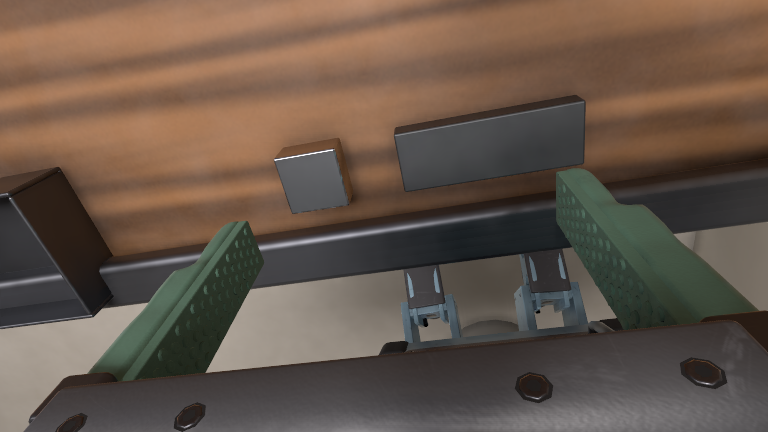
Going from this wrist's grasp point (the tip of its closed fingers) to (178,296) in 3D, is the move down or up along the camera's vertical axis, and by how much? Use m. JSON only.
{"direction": "down", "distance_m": 0.021}

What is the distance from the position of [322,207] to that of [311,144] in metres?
0.052

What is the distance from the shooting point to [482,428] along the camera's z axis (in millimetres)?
52

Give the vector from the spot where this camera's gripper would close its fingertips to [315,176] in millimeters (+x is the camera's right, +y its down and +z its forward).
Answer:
(-59, -33, 174)

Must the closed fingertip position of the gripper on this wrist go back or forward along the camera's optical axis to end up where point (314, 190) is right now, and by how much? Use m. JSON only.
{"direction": "forward", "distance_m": 0.180}

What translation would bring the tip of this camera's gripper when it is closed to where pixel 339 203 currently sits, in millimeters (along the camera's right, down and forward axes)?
(-41, -12, 184)

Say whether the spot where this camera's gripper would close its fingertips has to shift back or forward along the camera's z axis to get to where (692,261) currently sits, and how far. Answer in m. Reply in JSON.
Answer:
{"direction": "back", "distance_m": 0.064}

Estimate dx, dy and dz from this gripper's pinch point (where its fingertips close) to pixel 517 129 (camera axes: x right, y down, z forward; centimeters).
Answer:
(9.4, -6.6, 15.5)

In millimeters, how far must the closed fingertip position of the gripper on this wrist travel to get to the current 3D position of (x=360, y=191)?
212

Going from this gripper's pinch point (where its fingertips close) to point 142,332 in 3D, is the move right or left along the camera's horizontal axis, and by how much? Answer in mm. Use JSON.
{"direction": "left", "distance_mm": 66}

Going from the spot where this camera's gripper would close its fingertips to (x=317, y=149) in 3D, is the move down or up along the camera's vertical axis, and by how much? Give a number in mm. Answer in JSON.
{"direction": "up", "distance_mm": 53}

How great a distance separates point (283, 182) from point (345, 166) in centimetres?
5.2

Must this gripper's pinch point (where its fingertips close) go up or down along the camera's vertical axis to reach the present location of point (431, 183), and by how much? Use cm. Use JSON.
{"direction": "up", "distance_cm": 2.8}

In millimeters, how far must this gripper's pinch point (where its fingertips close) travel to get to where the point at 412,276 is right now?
604

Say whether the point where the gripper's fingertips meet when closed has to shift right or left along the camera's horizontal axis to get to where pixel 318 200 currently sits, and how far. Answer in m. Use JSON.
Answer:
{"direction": "left", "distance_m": 0.058}

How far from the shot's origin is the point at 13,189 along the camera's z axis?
324mm

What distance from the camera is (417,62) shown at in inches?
12.12

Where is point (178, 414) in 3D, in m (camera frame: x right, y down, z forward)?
(-0.031, 0.030, 0.063)

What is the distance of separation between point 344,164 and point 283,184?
0.052 m

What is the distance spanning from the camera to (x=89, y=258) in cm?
38.1
